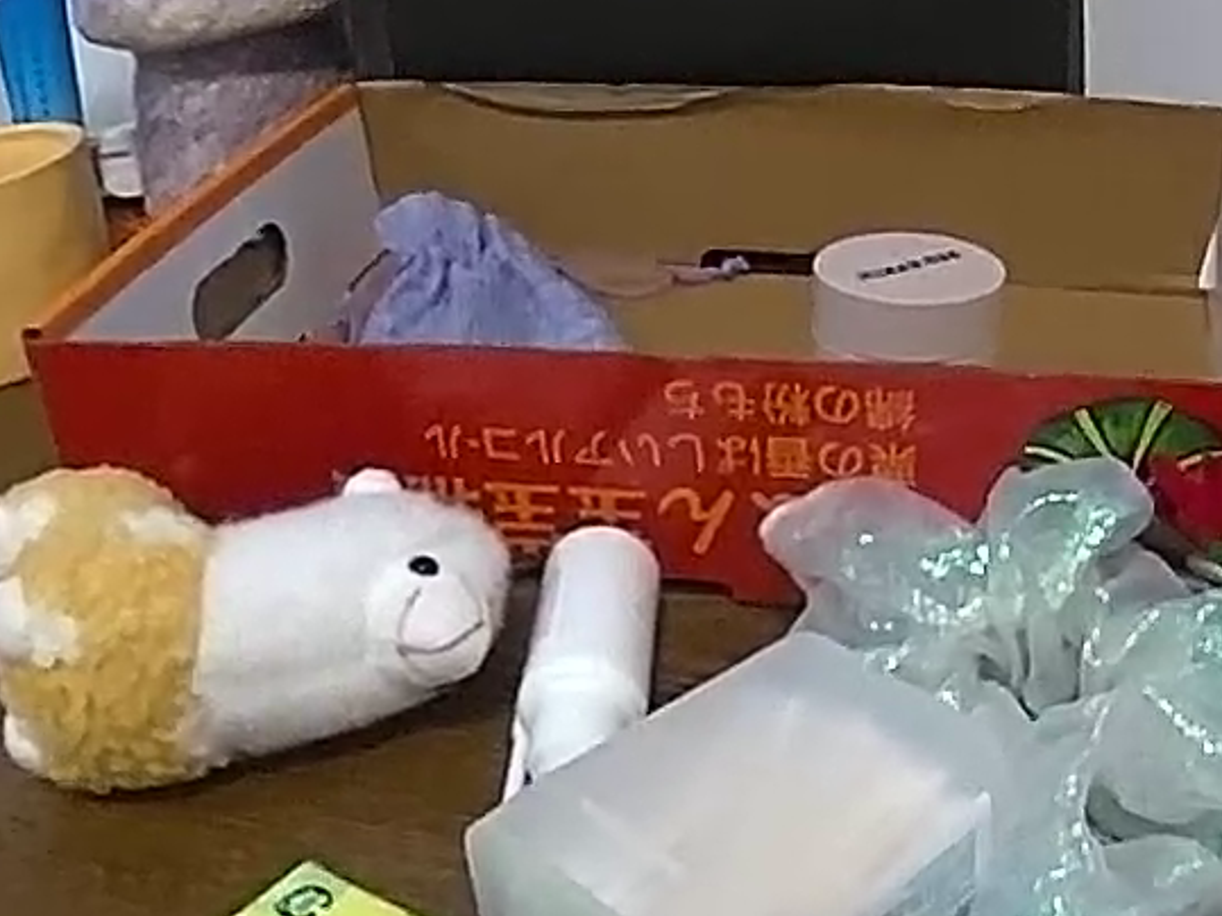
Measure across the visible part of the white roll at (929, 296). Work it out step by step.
Physical span ≈ 5.2 cm
Edge pixels: (812, 292), (1000, 299)
Apparent span = √((1000 − 812)² + (299 − 292)²) = 188 px
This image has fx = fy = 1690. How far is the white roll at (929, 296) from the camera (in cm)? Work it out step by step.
Distance from the camera = focal length × physical span ÷ apparent span = 1690 × 5.2 ÷ 188 = 46.7 cm
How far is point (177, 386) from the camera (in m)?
0.43
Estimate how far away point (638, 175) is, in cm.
60.1
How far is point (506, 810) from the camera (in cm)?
30.4
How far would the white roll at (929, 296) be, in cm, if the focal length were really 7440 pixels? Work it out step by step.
Distance from the camera = focal length × physical span ÷ apparent span = 7440 × 5.2 ÷ 188 = 205.8 cm
